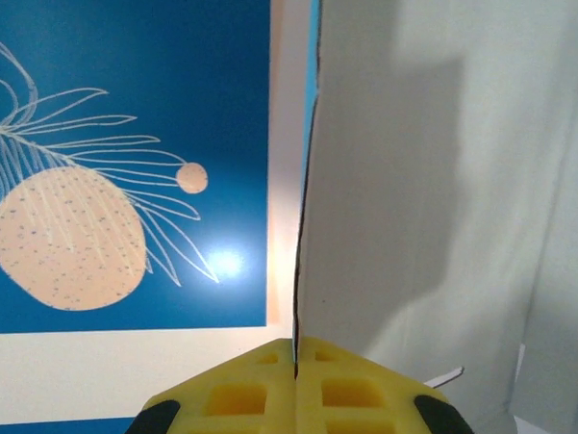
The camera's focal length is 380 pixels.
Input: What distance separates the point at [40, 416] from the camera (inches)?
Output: Around 18.8 in.
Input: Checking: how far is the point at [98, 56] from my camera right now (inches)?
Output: Looks like 15.8 in.
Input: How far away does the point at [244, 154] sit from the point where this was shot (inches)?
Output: Roughly 17.3 in.
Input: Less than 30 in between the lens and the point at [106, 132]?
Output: Yes
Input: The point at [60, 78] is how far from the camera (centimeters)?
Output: 40.2 cm, roughly.
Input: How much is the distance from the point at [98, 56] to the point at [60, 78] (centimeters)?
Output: It's about 4.8 cm.
